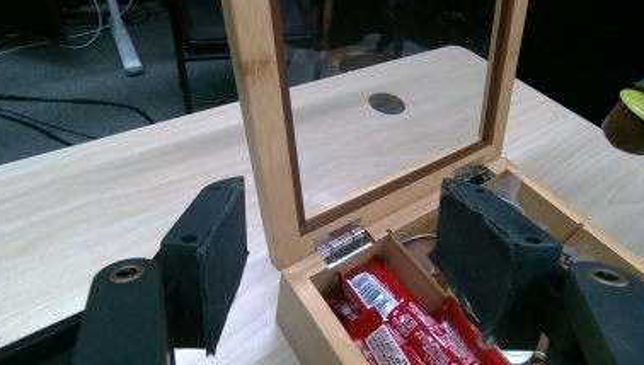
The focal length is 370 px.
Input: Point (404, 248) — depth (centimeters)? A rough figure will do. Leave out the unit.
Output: 25
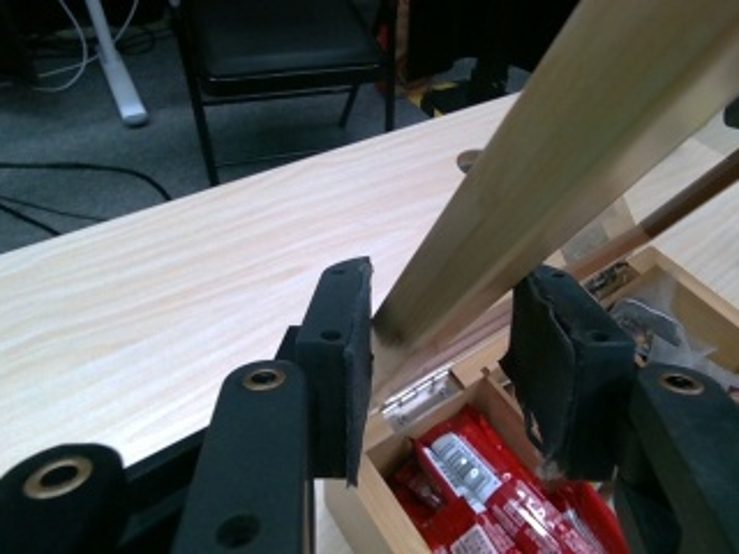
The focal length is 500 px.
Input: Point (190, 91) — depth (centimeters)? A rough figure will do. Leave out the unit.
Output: 103
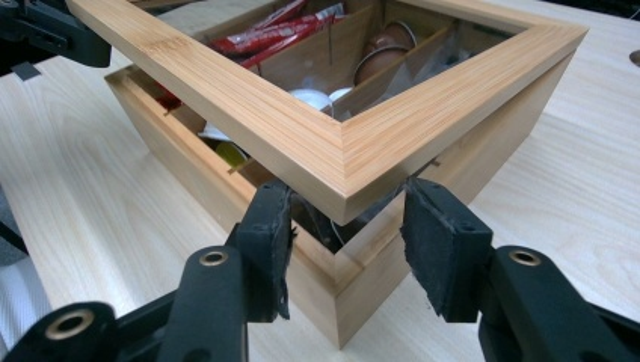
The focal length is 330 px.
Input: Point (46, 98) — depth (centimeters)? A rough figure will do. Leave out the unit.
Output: 36
